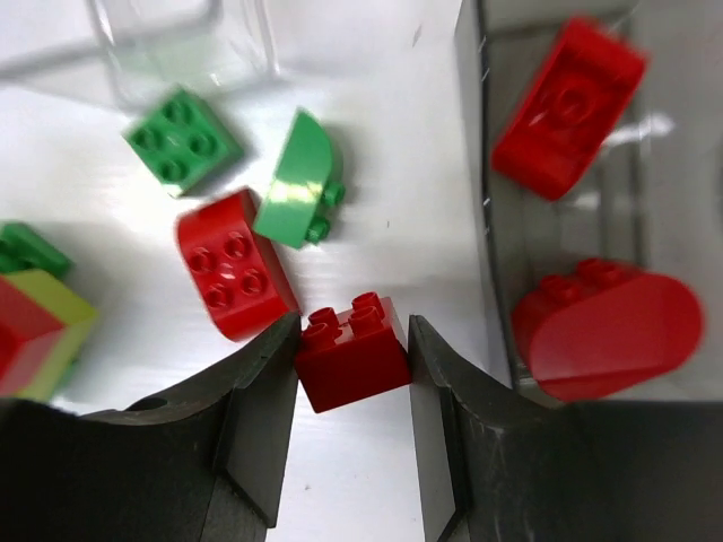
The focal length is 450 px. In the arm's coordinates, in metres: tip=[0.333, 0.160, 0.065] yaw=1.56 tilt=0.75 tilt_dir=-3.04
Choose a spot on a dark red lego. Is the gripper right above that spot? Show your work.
Dark red lego: pixel (353, 350)
Spot straight below the gripper: (354, 324)
Offset right in the picture ≈ 0.003 m
Offset up in the picture ≈ -0.002 m
Picture right, in the arm's axes = (cos(yaw), sin(yaw)) = (cos(1.56), sin(1.56)) = (0.011, 1.000)
Picture up, in the arm's axes = (-sin(yaw), cos(yaw)) = (-1.000, 0.011)
Move = offset right · picture right + offset up · picture up = 0.003 · (0.011, 1.000) + (-0.002) · (-1.000, 0.011) = (0.002, 0.003) m
New position = tip + move = (0.333, 0.160) + (0.002, 0.003) = (0.335, 0.163) m
Length of the move = √(0.002² + 0.003²) = 0.004 m
Lined up (within 0.02 m)? 0.004 < 0.02, so yes
